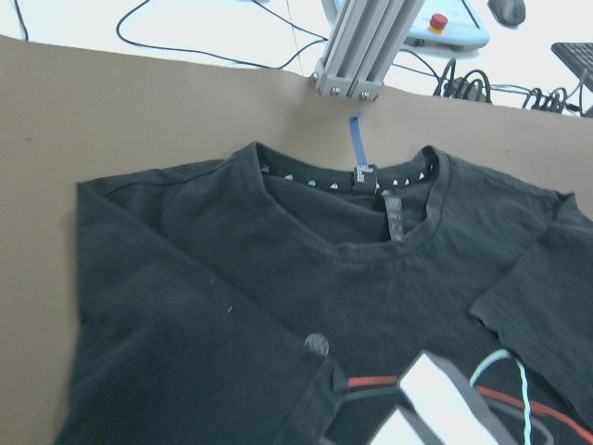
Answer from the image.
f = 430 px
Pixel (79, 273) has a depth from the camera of 0.28 meters.
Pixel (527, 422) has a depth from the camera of 0.31 meters.
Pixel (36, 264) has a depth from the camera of 0.27 meters.
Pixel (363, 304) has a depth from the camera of 0.32 meters.
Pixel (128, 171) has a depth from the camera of 0.33 meters.
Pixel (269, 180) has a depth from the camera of 0.35 meters.
